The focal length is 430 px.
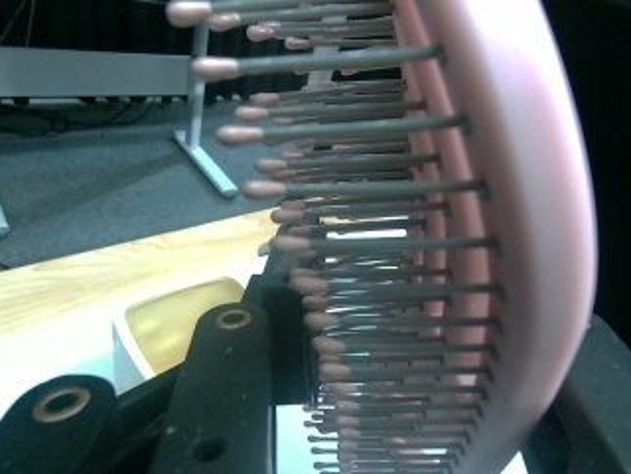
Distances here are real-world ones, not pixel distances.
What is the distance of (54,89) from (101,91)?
0.15 metres

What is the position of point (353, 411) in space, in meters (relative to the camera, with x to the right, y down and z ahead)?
(0.007, 0.032, 0.077)

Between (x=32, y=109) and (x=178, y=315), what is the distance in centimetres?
194.6

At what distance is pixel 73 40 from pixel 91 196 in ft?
1.89

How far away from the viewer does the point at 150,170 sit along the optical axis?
1.66m

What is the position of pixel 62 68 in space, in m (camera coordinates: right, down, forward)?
(-0.830, -0.553, 1.430)

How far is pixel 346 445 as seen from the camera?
0.275 feet

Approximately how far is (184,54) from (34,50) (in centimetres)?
50.2

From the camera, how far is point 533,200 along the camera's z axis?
4.7 cm

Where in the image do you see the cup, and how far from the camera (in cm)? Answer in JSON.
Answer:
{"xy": [170, 320], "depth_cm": 28.2}

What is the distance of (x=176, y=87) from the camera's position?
169.3 cm

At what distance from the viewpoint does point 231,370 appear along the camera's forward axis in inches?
2.55

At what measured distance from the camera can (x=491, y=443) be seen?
0.07m

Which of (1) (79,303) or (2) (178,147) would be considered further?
(2) (178,147)

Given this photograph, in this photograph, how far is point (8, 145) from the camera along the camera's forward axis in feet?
5.15

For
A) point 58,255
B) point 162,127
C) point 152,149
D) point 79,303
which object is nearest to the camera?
point 79,303

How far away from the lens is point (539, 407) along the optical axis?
0.206 feet

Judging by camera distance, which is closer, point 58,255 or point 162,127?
point 58,255
